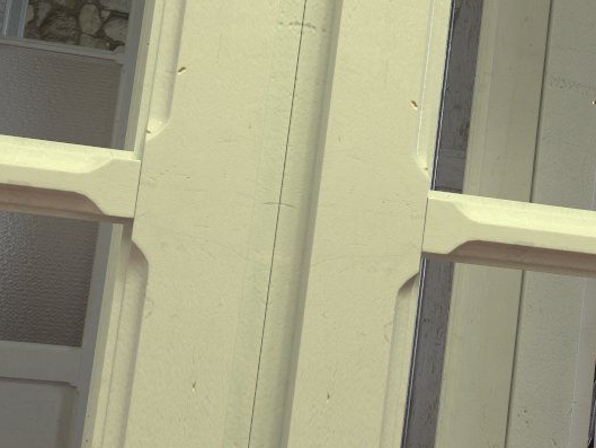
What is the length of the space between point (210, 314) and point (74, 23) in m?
2.45

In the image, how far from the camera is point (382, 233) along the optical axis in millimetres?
580

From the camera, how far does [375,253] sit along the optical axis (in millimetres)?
580

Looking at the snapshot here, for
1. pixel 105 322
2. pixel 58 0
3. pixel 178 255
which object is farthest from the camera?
pixel 58 0

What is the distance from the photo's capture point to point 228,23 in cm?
56

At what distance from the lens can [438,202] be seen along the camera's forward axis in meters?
0.59

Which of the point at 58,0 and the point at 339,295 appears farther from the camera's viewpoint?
the point at 58,0

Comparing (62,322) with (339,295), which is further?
(62,322)

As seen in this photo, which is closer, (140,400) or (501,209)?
(140,400)

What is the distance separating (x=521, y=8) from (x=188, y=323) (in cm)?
107

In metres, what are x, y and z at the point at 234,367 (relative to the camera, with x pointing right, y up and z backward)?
(-0.04, -0.08, -0.59)

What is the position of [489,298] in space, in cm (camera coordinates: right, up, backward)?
(28, -11, -149)

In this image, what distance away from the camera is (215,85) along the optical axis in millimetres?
561

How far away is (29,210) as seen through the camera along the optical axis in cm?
56

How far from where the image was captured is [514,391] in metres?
1.50

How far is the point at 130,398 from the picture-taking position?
0.56 meters

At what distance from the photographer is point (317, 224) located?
22.6 inches

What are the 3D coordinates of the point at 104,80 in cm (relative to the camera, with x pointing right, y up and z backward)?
(-56, 41, -288)

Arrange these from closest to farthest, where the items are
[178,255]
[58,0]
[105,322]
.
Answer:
1. [178,255]
2. [105,322]
3. [58,0]

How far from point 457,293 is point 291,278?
934mm

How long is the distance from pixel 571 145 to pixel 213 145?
104cm

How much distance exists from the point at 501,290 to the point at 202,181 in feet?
3.31

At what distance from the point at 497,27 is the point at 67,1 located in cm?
171
